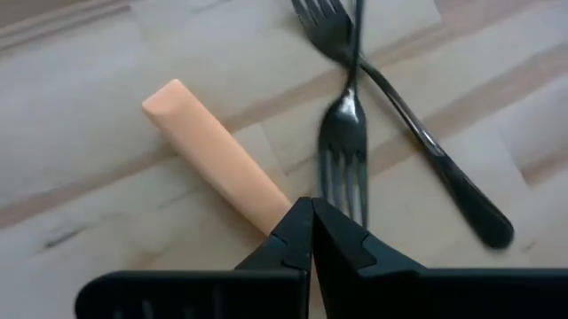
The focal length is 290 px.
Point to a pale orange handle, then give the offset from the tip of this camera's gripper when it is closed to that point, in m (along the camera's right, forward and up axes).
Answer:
[218, 155], offset (-0.034, -0.008, 0.021)

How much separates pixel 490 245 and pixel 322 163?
85 mm

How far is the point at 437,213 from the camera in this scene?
0.13 meters

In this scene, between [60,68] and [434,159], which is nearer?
[60,68]

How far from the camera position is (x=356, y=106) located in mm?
123

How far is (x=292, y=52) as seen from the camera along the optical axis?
12.4 cm

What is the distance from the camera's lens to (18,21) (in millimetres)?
106

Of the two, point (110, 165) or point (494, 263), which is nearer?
point (110, 165)

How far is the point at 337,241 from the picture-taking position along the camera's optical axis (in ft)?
0.23

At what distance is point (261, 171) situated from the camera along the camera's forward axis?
0.11 m

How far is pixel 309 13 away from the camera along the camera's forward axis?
0.413 feet

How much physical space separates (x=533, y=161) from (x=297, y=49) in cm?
12.7

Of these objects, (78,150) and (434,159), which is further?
(434,159)

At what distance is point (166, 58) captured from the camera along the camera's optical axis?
11.4cm

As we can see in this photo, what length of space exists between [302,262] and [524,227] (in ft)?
0.43

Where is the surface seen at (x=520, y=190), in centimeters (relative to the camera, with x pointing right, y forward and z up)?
(11.2, 13.5, -1.3)

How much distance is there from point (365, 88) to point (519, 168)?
86 mm

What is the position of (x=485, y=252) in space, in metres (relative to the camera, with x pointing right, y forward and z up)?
(0.090, 0.127, -0.041)
